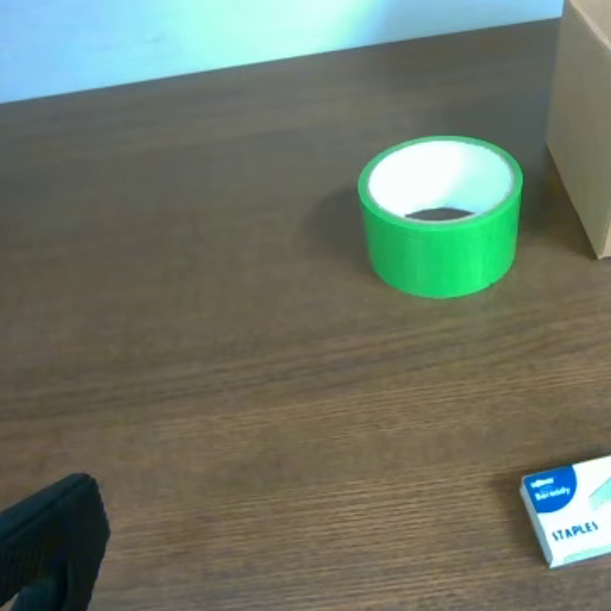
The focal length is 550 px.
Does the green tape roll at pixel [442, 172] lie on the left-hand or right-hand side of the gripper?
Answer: Going by the photo, right.
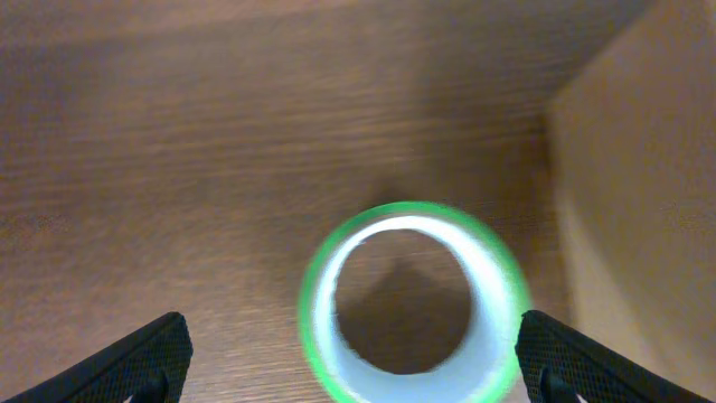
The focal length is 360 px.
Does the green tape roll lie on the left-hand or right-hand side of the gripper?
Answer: Going by the photo, right.
